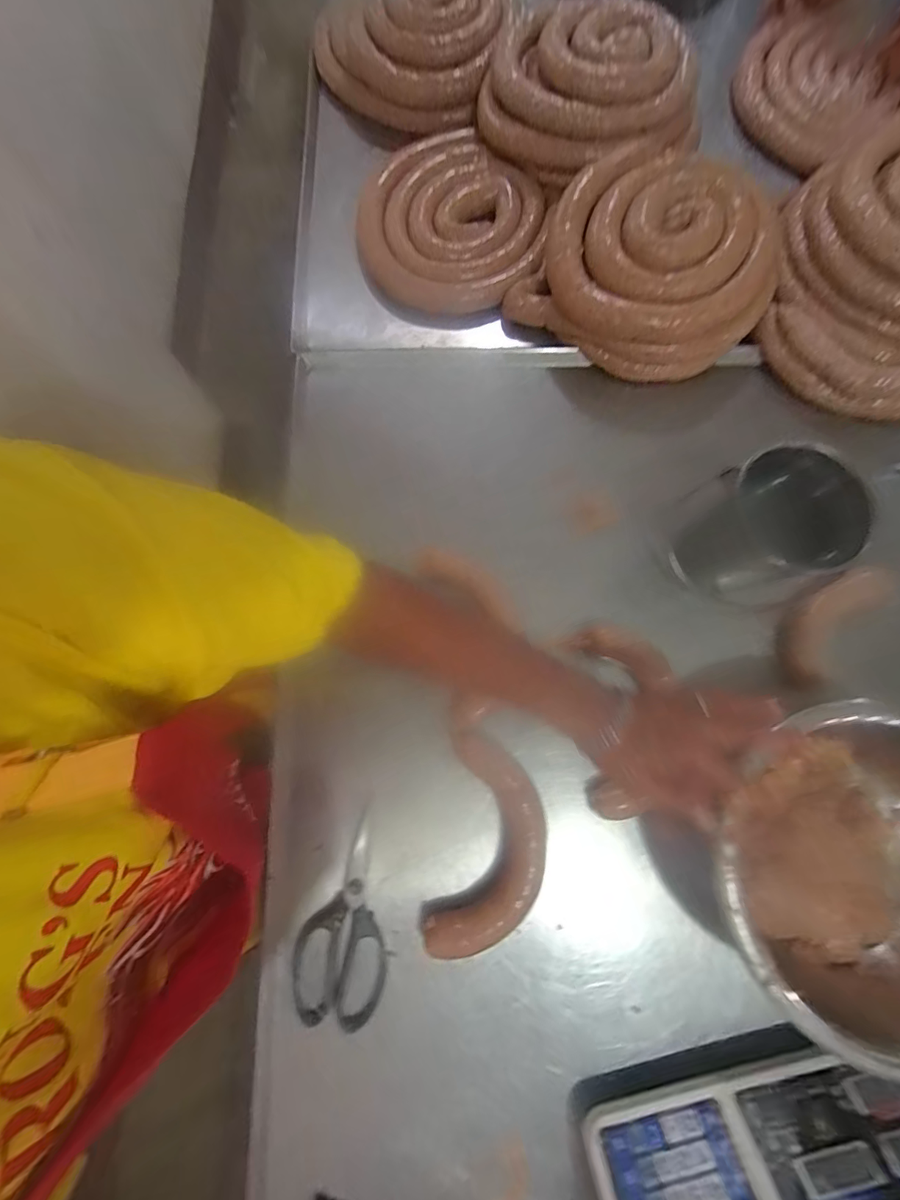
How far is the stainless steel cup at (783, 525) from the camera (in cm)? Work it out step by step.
Opposite edges: (674, 574), (863, 479)
Physical size ≈ 23.2 cm
Apparent size = √((863 − 674)² + (574 − 479)²) = 212 px
Focal length ≈ 440 px
Depth = focal length × physical size ÷ apparent size = 440 × 23.2 ÷ 212 = 48.2 cm
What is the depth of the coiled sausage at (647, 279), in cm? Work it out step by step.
Opposite edges: (543, 258), (780, 258)
Physical size ≈ 31.1 cm
Apparent size = 780 − 543 = 237 px
Depth = focal length × physical size ÷ apparent size = 440 × 31.1 ÷ 237 = 57.7 cm
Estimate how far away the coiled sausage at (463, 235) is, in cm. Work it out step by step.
Opposite edges: (356, 225), (546, 225)
Physical size ≈ 28.4 cm
Apparent size = 546 − 356 = 190 px
Depth = focal length × physical size ÷ apparent size = 440 × 28.4 ÷ 190 = 65.8 cm
